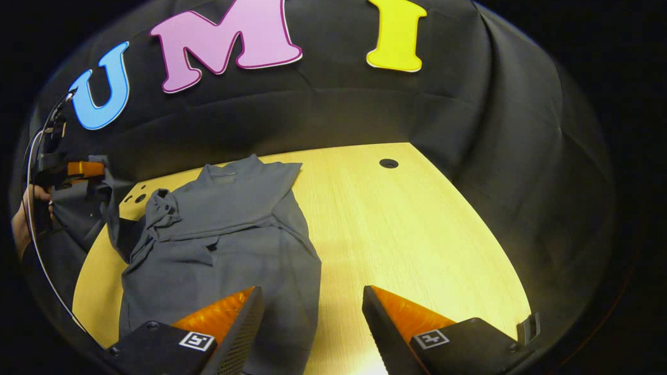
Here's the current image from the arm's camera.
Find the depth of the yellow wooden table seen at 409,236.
34.0 centimeters
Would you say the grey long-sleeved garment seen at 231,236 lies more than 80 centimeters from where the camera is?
No
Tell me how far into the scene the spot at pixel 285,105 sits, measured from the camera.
48.6 centimeters
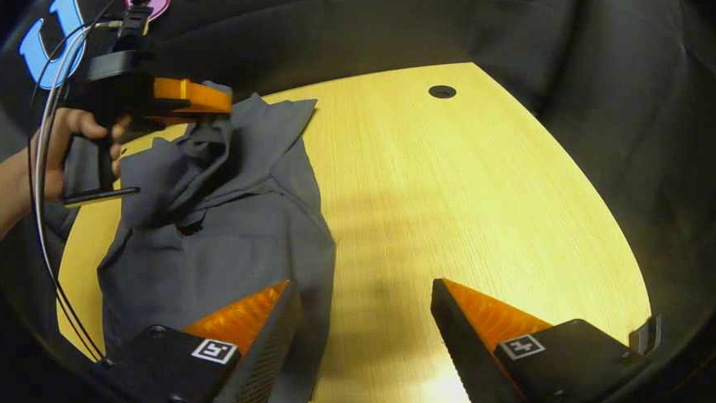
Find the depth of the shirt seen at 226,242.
27.5 centimeters
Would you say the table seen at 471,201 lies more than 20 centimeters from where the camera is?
Yes
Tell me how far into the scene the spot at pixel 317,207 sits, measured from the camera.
31.2 centimeters
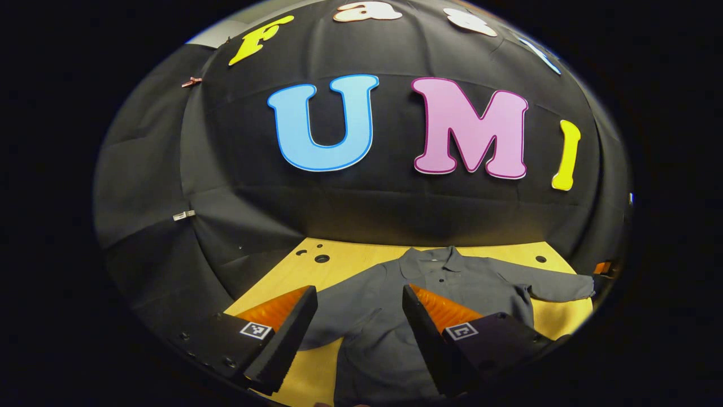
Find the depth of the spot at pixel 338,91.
37.9 centimeters
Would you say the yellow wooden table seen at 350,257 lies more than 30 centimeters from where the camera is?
Yes
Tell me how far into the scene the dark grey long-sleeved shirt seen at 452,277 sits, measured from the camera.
43.8 centimeters
